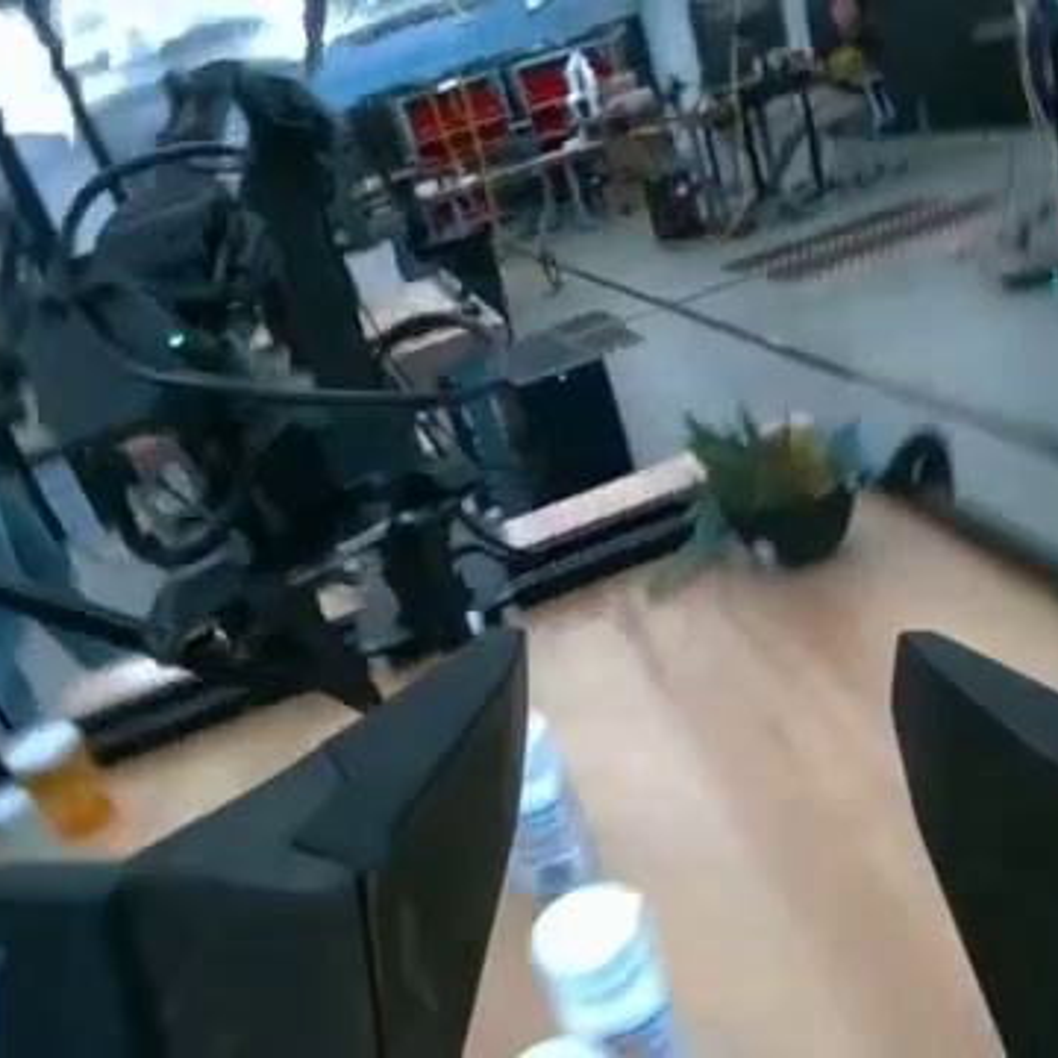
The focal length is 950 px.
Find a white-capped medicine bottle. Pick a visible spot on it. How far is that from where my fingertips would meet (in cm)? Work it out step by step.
Where the fingertips would meet: at (718, 691), depth ≈ 10.9 cm
White-capped medicine bottle: at (589, 944), depth ≈ 33.4 cm
Ahead = object depth - fingertip depth = 33.4 - 10.9 = 22.5 cm
Right of the fingertips ≈ -2.4 cm
Down from the fingertips ≈ 12.8 cm
Total distance = √(ahead² + right² + down²) = √(22.5² + (-2.4)² + 12.8²) = 26.0 cm
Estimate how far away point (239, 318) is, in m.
0.461
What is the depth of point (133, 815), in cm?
64.5
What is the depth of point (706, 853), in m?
0.471
